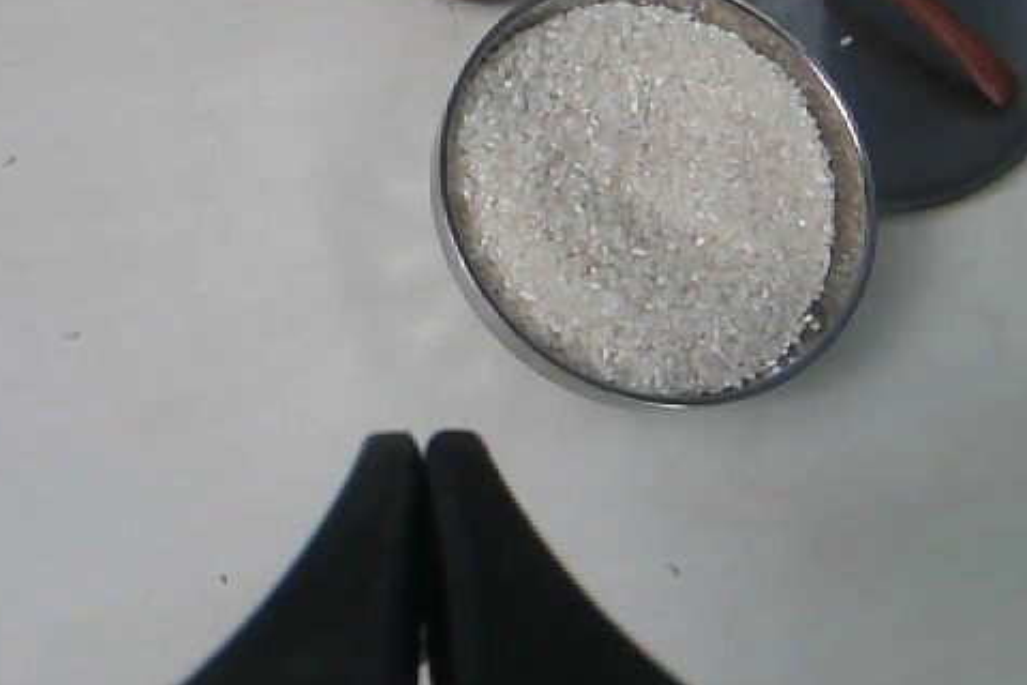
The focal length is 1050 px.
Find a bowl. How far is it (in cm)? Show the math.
Position in the image: (704, 3)
Endpoints: (433, 189), (871, 189)
Size in the image = 871 - 433 = 438 px
Real size ~ 13.9 cm
Distance from the camera = focal length * real size / size in the image = 1050 * 13.9 / 438 = 33.3 cm
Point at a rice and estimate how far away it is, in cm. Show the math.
Position in the image: (642, 193)
Endpoints: (452, 199), (833, 199)
Size in the image = 833 - 452 = 381 px
Real size ~ 12.4 cm
Distance from the camera = focal length * real size / size in the image = 1050 * 12.4 / 381 = 34.2 cm
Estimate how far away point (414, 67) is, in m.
0.385
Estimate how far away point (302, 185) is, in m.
0.364
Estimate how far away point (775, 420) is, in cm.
37.1
